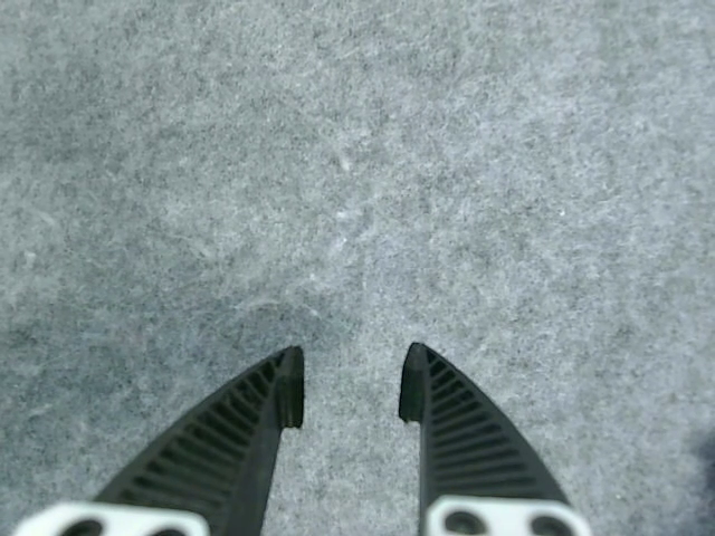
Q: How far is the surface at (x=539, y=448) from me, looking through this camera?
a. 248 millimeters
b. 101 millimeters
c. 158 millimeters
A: c
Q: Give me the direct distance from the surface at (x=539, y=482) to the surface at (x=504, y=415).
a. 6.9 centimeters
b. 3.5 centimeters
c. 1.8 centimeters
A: c
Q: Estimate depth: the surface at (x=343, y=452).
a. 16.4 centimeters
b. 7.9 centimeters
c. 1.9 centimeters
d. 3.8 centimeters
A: a
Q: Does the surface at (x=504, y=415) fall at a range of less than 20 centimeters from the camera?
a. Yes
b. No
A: a
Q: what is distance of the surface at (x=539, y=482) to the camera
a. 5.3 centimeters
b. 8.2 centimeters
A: b
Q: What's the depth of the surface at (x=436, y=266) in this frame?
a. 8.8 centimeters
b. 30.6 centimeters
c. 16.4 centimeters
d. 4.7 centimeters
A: c
